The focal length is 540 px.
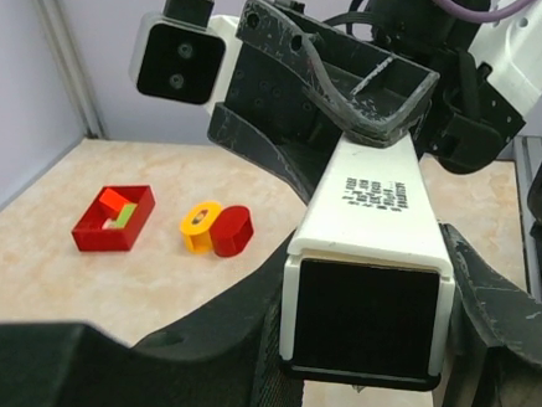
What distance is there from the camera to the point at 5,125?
862mm

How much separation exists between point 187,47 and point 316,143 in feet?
0.292

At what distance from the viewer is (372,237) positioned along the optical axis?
0.095 meters

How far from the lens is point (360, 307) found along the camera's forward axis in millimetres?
92

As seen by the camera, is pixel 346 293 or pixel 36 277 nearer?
pixel 346 293

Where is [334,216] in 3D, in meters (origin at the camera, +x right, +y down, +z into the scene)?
(0.013, 0.003, 0.105)

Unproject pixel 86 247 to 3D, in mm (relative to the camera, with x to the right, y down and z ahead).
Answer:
(-220, 52, 716)

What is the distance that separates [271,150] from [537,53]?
0.213 metres

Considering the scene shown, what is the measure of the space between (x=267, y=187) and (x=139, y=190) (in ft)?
0.553

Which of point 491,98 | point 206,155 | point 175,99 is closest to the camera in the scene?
point 175,99

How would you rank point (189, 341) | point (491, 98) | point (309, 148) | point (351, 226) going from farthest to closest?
point (491, 98), point (309, 148), point (351, 226), point (189, 341)

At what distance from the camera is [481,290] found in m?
0.101

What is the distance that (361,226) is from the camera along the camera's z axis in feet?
0.329

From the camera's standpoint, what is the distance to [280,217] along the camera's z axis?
2.358 ft

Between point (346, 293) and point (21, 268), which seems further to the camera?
point (21, 268)

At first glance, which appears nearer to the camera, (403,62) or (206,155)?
(403,62)

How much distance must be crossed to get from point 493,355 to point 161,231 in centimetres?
67.7

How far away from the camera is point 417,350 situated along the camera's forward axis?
92 mm

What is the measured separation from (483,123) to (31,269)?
1.890 ft

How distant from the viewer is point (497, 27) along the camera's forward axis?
0.341m

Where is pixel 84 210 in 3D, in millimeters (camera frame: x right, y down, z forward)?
(-248, 8, 797)

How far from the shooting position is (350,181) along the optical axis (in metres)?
0.132
